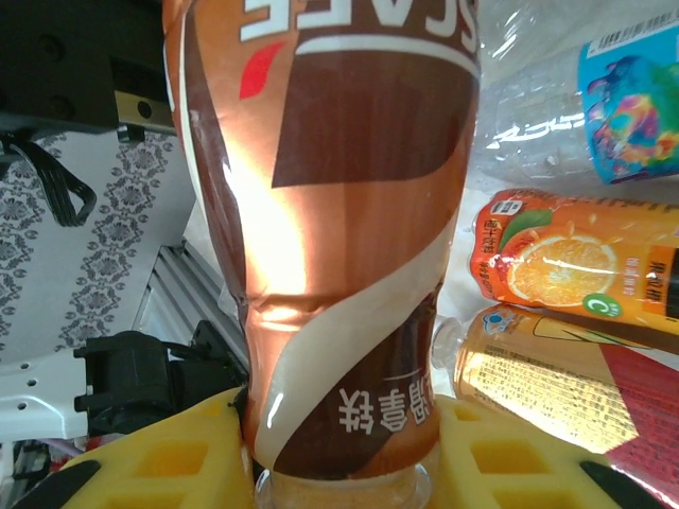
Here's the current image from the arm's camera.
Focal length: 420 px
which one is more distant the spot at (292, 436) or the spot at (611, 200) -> The spot at (611, 200).
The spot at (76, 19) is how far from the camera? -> 11.5 centimetres.
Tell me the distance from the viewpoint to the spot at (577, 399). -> 16.8 centimetres.
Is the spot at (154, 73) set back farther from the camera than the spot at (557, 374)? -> No.
